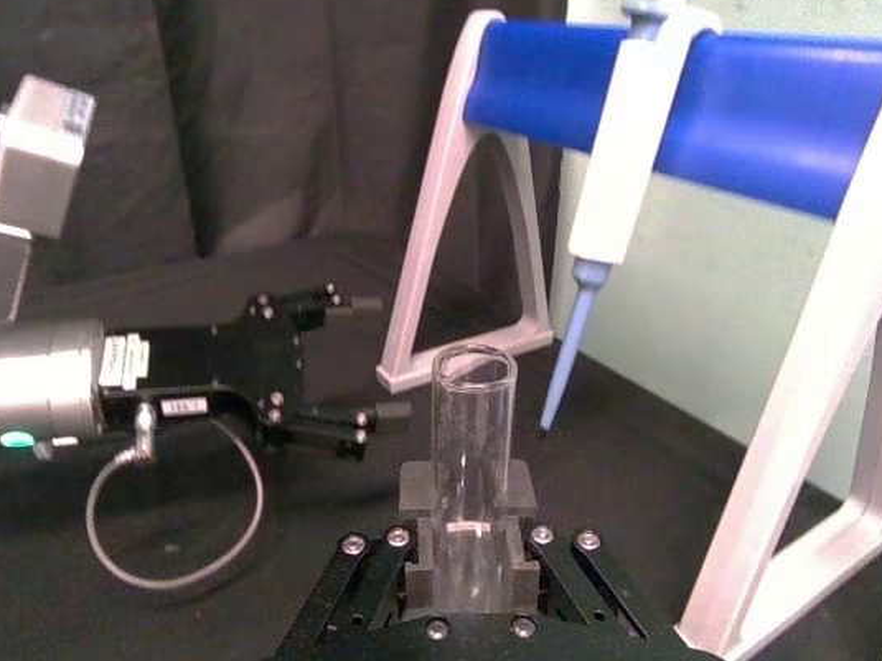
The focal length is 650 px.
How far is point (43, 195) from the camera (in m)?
0.22
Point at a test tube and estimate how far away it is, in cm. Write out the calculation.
Pixel: (472, 373)
Endpoints: (436, 478), (507, 479)
Apparent size = sqrt((507 - 436)^2 + (479 - 478)^2) = 71 px
Real size ≈ 1.6 cm
Distance = focal length * real size / apparent size = 650 * 1.6 / 71 = 14.6 cm
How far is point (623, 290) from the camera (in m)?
0.89
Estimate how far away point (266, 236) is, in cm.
76.9
